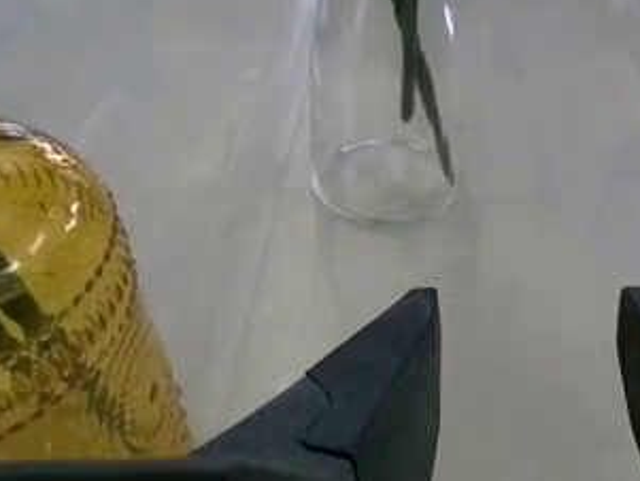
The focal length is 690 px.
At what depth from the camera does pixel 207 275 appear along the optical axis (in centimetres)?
25.2

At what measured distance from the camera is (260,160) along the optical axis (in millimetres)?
299

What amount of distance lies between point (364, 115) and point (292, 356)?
0.085m

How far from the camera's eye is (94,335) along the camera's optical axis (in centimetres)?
12.9

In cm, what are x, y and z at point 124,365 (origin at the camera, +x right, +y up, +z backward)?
(-3.5, -2.3, -14.0)

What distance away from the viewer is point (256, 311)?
9.41 inches

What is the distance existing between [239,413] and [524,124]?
183 millimetres

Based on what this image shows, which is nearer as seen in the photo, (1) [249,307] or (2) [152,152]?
(1) [249,307]

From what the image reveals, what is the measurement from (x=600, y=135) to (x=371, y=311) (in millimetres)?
145

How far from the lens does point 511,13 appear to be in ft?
1.264

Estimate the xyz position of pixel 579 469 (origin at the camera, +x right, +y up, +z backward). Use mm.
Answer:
(72, -65, -186)

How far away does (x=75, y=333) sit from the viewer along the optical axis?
0.126 meters

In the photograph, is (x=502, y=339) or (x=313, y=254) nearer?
(x=502, y=339)

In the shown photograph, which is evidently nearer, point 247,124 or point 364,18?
point 364,18

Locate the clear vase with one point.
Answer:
[385, 47]

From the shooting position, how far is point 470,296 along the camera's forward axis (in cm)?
23.5

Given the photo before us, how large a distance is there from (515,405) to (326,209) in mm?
109

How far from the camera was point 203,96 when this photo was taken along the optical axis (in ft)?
1.106
